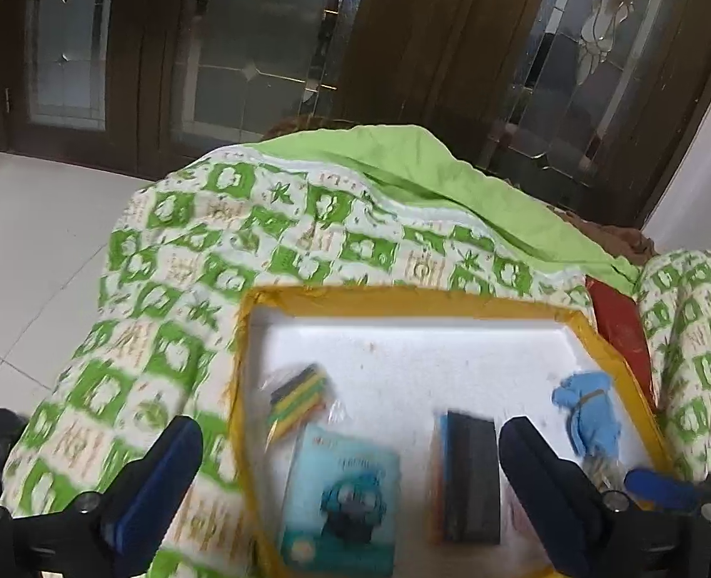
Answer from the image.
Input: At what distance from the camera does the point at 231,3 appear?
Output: 79.8 cm
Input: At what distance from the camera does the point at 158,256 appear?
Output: 28.0 cm
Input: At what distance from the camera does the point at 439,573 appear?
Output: 15.8 cm
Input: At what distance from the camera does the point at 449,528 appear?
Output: 16.0 cm
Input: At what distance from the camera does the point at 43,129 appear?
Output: 105.5 cm
